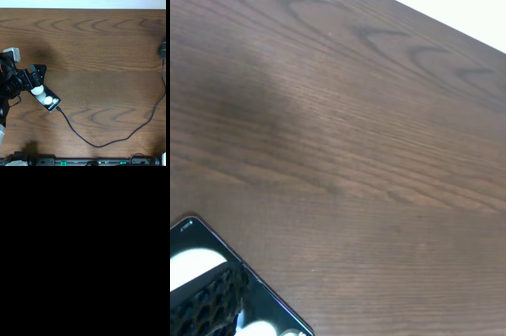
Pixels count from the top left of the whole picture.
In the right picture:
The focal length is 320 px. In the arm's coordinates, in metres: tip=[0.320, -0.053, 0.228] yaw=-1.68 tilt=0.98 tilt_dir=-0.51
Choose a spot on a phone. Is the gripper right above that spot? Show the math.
Phone: pixel (175, 274)
Going straight down, the gripper lands at: (245, 296)
Offset right in the picture ≈ -0.059 m
Offset up in the picture ≈ 0.015 m
Picture right, in the arm's axes = (cos(yaw), sin(yaw)) = (cos(-1.68), sin(-1.68)) = (-0.109, -0.994)
Picture up, in the arm's axes = (-sin(yaw), cos(yaw)) = (0.994, -0.109)
Move = offset right · picture right + offset up · picture up = -0.059 · (-0.109, -0.994) + 0.015 · (0.994, -0.109) = (0.021, 0.057) m
New position = tip + move = (0.320, -0.053) + (0.021, 0.057) = (0.341, 0.004) m
Distance to move = √(0.021² + 0.057²) = 0.061 m
Lined up (within 0.02 m)? 0.061 ≥ 0.02, so no
